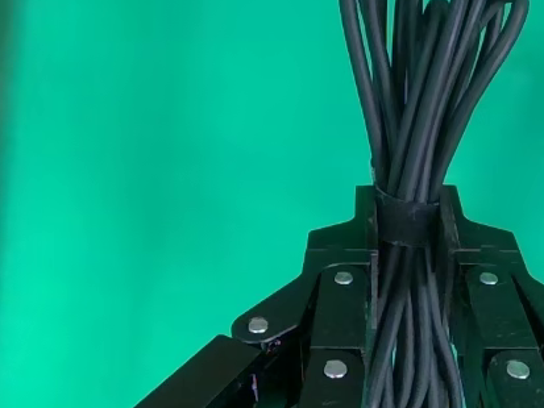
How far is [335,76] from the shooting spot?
26.2 cm

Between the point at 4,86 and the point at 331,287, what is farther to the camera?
the point at 4,86

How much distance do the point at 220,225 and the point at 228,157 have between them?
0.121 feet

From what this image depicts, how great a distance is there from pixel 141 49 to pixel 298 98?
89 mm

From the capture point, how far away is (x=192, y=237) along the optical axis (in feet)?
1.041

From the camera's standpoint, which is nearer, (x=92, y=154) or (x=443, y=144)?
(x=443, y=144)

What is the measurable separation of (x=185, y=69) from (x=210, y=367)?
0.725 feet

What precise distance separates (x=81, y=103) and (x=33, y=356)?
0.551 ft

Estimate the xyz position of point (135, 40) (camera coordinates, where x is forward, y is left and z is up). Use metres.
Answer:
(0.307, 0.068, 0.084)

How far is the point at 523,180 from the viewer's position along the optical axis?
233 mm

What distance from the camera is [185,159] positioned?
1.013 ft

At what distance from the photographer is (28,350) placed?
1.287ft

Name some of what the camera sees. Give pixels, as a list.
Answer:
- limp black looped data cable (424, 44)

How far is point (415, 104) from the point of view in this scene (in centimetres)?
14.1

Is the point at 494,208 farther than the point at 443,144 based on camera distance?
Yes

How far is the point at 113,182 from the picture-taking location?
0.332 m

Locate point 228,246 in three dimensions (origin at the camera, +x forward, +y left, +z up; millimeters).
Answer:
(308, 21, -22)

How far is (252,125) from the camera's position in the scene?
28.7cm
